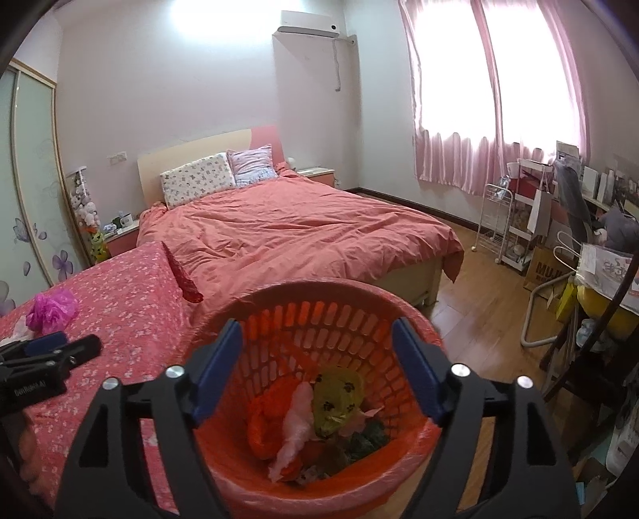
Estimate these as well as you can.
How far is the point at (407, 110) from the orange basket at (320, 319)? Answer in a sentence.
Measured in 3D, the distance from the point at (407, 110) to the orange basket at (320, 319) is 2.65m.
What's the camera's distance to the point at (460, 80)? Answer in a sentence.
Relative to the camera, the point at (460, 80) sits at a depth of 1.45m.
What's the camera depth reading for the point at (336, 100)? Answer in a sentence.
From the lens, the point at (336, 100) is about 2.59m away.
